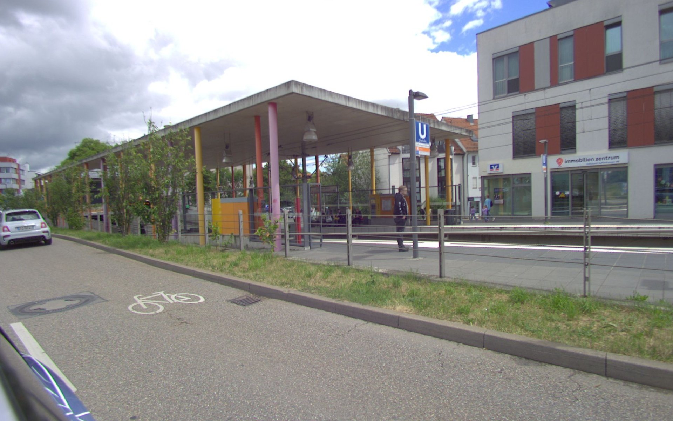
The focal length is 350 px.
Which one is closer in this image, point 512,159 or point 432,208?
point 512,159

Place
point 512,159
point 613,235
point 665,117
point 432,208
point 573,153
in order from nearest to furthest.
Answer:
point 613,235 < point 665,117 < point 573,153 < point 512,159 < point 432,208

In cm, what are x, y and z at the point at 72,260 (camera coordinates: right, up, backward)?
(-770, -149, -1039)

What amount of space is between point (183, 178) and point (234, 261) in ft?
16.1

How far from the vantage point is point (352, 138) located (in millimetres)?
19849

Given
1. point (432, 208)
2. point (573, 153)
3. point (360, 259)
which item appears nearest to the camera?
point (360, 259)

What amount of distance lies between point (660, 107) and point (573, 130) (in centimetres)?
372

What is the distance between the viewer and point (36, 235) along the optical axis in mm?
13363

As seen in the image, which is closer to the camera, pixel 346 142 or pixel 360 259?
pixel 360 259

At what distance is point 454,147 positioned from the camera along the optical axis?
4428cm

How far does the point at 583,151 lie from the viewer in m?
20.1

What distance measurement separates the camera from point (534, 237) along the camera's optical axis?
15888mm

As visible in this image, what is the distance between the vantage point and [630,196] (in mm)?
18720

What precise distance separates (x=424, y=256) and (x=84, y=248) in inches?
490

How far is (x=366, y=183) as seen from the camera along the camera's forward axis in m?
42.1

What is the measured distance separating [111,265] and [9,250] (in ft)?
25.4

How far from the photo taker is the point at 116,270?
8.60m

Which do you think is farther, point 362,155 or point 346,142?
point 362,155

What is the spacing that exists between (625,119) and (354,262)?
1916cm

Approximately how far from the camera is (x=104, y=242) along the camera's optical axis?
43.0ft

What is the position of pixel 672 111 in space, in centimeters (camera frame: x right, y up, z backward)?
(1709, 476, -1750)

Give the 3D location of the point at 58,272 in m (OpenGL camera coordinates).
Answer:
(-6.74, -1.51, -8.65)

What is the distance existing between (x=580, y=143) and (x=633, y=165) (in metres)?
2.71
